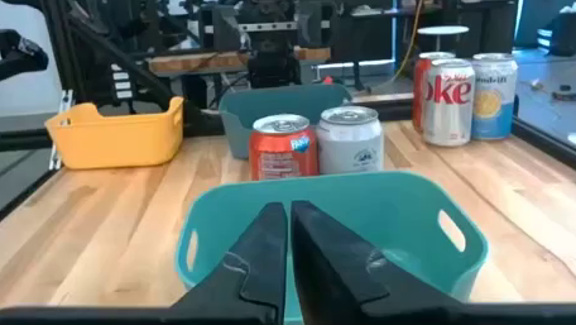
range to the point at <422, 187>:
0.350 m.
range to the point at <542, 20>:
4.019 m.
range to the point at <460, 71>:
0.587 m.
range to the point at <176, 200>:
0.544 m.
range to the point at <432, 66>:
0.600 m.
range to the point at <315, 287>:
0.080 m.
